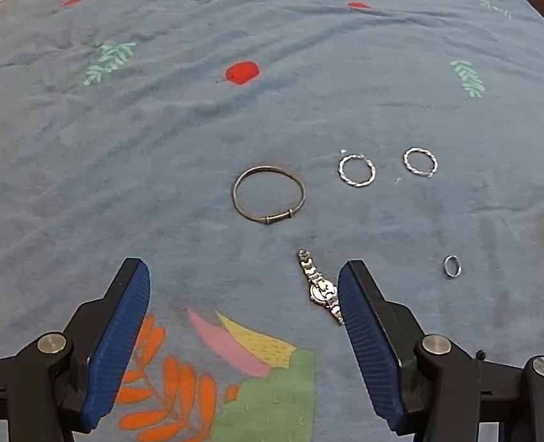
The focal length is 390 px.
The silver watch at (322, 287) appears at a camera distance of 13.2 inches.
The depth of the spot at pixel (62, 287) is 12.2 inches.
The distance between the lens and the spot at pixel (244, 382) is 11.3 inches.
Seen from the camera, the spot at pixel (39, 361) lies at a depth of 2.7 inches.
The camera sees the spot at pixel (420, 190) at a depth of 15.5 inches.
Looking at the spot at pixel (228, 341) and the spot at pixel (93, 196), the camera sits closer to the spot at pixel (228, 341).
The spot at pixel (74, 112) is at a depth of 16.4 inches.
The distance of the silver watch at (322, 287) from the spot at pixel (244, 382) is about 4.1 inches.
